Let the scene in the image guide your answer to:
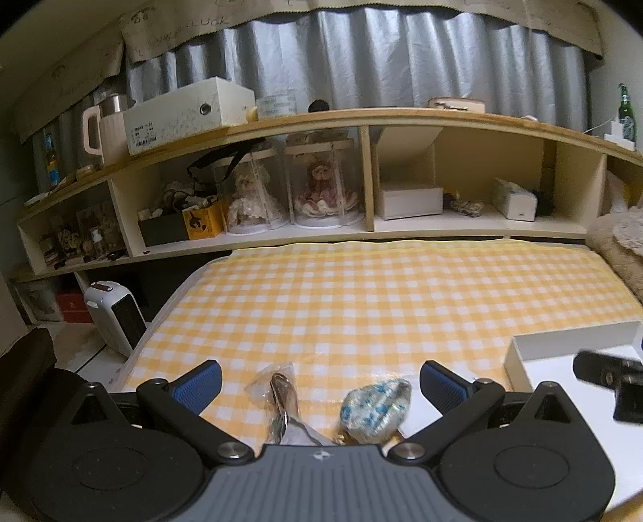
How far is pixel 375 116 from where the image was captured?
54.1 cm

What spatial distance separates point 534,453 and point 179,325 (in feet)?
1.72

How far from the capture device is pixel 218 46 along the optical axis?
0.69 meters

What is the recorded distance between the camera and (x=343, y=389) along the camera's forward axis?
373 mm

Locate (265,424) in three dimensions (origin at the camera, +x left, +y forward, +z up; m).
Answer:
(0.066, 0.332, -0.159)

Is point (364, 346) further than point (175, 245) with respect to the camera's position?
No

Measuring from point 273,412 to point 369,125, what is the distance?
0.57 m

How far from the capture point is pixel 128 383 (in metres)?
0.37

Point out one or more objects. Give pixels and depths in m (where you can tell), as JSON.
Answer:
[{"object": "rigid white tray", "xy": [570, 346], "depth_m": 0.329}, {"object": "crinkled clear plastic bag", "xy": [281, 395]}]

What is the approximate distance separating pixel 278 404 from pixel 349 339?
15.3 centimetres

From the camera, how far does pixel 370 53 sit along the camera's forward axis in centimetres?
68.9

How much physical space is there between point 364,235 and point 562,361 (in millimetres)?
505

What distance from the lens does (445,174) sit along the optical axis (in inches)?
31.76

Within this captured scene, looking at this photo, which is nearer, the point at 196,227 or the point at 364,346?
the point at 364,346

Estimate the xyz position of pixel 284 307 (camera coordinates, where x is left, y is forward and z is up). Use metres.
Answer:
(0.063, 0.516, -0.026)

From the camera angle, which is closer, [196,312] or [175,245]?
[196,312]

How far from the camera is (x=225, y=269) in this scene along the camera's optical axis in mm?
650

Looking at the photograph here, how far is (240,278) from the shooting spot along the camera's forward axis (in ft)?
1.99
